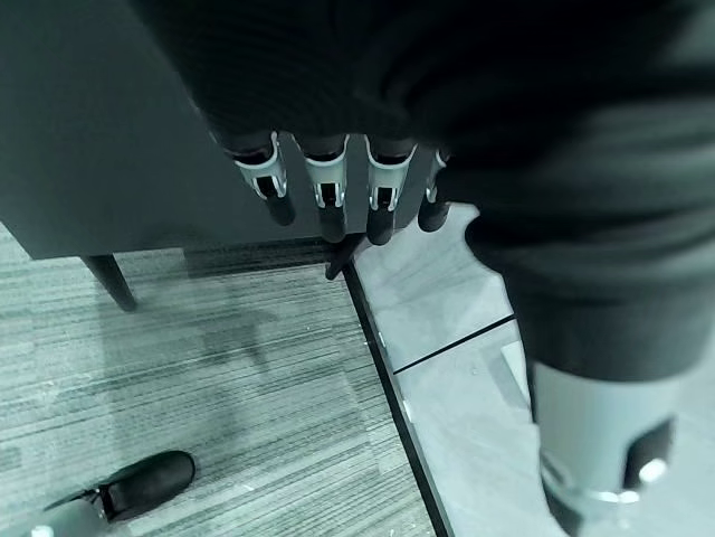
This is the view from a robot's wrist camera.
The surface at column 141, row 167 is less than 200 mm from camera, true?
[a] No [b] Yes
[a] No
What is the direct line distance between the surface at column 260, row 448 and the surface at column 645, row 365?
[a] 994 mm [b] 639 mm
[b] 639 mm
So how far away from us is the surface at column 260, row 448 in this picture?
[a] 601 mm [b] 993 mm [c] 1641 mm
[a] 601 mm
How far away does the surface at column 526, row 347 sit from the point where this was shot?
[a] 25 mm [b] 82 mm [c] 46 mm [d] 147 mm
[b] 82 mm
